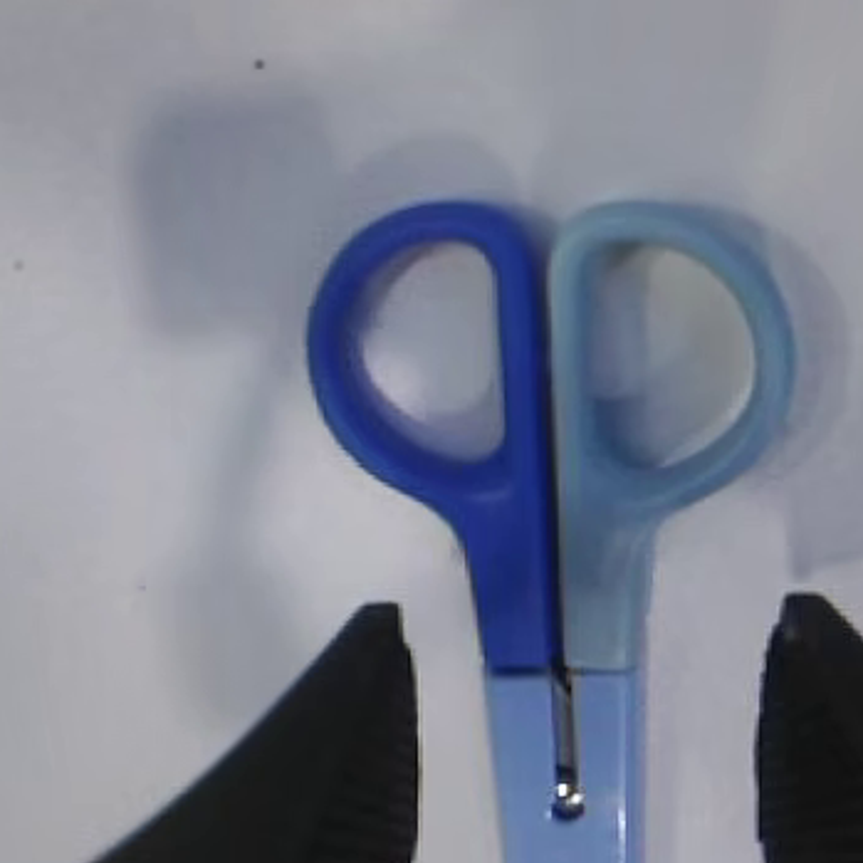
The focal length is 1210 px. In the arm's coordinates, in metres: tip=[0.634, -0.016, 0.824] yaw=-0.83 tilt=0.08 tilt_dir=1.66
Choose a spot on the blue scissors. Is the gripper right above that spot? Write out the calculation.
Blue scissors: pixel (550, 451)
Going straight down, the gripper lands at: (586, 547)
Error right in the picture ≈ -0.005 m
Error up in the picture ≈ 0.010 m
Picture right, in the arm's axes = (cos(yaw), sin(yaw)) = (cos(-0.83), sin(-0.83)) = (0.675, -0.738)
Picture up, in the arm's axes = (-sin(yaw), cos(yaw)) = (0.738, 0.675)
Move = error right × picture right + error up × picture up = -0.005 × (0.675, -0.738) + 0.010 × (0.738, 0.675) = (0.004, 0.010) m
Goal = tip + move = (0.634, -0.016) + (0.004, 0.010) = (0.638, -0.006) m
Distance to move = √(0.004² + 0.010²) = 0.011 m
Lined up (within 0.02 m)? 0.011 < 0.02, so yes
